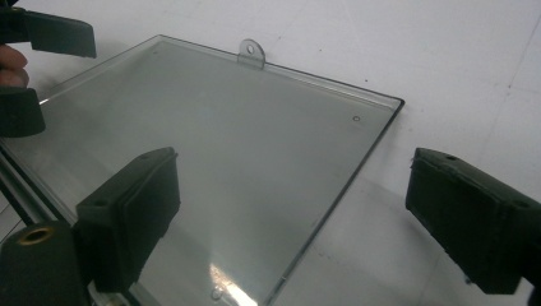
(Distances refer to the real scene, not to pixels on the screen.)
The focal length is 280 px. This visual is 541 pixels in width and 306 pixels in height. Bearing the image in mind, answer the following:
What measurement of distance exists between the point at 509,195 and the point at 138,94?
0.20m

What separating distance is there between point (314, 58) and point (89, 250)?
139 mm

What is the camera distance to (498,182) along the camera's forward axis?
6.7 cm

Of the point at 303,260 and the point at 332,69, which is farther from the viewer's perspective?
the point at 332,69

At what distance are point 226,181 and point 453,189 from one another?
0.09m

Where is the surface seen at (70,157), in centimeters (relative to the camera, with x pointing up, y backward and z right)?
(-0.3, -17.5, -12.7)

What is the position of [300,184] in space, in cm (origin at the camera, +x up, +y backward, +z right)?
(-1.4, -12.3, 1.4)

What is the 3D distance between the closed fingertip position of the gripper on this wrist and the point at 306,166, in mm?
16

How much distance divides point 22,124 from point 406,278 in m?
0.17

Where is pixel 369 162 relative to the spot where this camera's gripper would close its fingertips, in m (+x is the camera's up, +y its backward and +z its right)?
(0.002, -0.007, 0.034)

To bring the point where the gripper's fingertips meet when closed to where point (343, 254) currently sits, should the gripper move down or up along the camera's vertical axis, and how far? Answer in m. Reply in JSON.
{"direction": "down", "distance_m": 0.032}

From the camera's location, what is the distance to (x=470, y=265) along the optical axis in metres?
0.07

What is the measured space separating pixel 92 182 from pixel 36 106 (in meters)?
0.05

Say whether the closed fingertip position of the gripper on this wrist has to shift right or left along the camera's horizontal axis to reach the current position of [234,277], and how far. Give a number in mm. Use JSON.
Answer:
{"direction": "left", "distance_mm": 23}

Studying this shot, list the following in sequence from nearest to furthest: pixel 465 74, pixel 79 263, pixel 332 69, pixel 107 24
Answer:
pixel 79 263, pixel 465 74, pixel 332 69, pixel 107 24

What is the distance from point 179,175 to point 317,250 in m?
0.08

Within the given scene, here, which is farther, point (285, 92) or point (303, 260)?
point (285, 92)

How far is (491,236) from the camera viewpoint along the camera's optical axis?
6.2cm

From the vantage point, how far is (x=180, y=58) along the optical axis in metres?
0.19

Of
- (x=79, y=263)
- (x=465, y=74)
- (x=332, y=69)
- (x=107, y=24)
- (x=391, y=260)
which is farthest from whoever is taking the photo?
(x=107, y=24)

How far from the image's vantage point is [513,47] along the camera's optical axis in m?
0.13

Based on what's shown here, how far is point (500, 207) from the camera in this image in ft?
0.20

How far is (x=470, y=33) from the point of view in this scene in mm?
137

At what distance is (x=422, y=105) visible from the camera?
12.5 cm

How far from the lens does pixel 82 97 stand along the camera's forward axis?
0.669 ft

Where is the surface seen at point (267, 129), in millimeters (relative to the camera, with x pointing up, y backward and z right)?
(12, -143, -1)

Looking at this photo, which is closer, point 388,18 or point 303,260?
point 303,260
